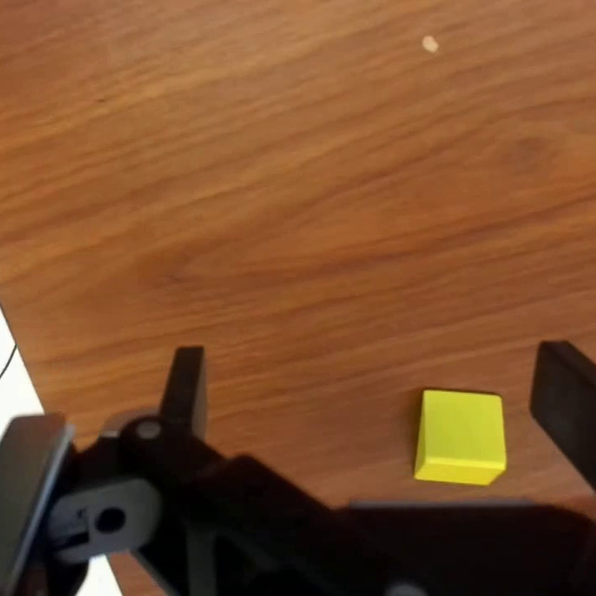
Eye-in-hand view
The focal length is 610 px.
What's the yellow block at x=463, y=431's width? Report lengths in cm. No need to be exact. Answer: 3
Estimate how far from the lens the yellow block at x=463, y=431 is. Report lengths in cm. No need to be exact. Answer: 24
